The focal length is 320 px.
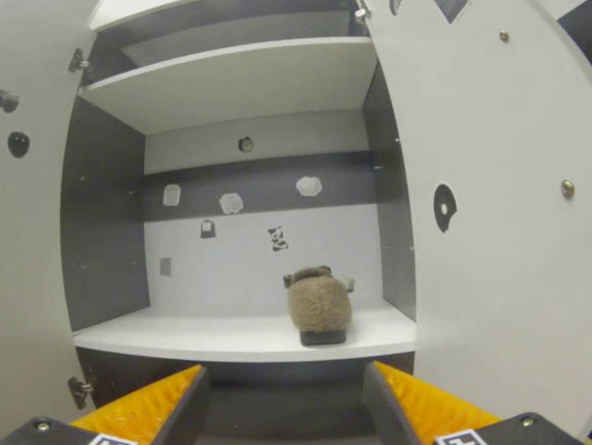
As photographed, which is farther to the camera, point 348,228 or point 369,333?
point 348,228

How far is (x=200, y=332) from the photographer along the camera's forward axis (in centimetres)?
39.6

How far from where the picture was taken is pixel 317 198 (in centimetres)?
60.3

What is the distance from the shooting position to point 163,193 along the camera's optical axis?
0.62 meters

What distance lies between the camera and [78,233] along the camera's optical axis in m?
0.40

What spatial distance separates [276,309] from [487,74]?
0.53 m

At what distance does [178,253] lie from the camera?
1.995 ft

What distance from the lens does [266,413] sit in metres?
0.42

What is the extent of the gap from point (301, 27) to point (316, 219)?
453 millimetres

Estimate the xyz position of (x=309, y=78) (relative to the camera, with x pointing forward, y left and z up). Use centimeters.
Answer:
(47.8, -2.5, 27.9)

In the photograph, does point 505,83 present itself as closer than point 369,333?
Yes

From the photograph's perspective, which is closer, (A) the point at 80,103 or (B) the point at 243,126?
(A) the point at 80,103

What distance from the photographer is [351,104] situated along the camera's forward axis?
586 millimetres

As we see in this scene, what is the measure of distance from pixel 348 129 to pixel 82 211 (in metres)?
0.53

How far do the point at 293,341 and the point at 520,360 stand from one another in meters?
0.26

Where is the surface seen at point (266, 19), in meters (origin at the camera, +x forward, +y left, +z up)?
(0.480, 0.053, 0.451)

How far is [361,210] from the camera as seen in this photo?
0.59 m

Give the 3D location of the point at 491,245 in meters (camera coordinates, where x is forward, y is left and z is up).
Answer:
(0.168, -0.124, -0.014)

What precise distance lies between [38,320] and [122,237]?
0.28 meters

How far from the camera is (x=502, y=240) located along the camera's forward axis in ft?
0.51

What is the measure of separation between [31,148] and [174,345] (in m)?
0.35

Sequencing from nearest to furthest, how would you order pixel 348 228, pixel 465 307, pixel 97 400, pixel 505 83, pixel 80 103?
1. pixel 505 83
2. pixel 465 307
3. pixel 97 400
4. pixel 80 103
5. pixel 348 228

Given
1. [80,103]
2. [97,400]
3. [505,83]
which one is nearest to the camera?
[505,83]
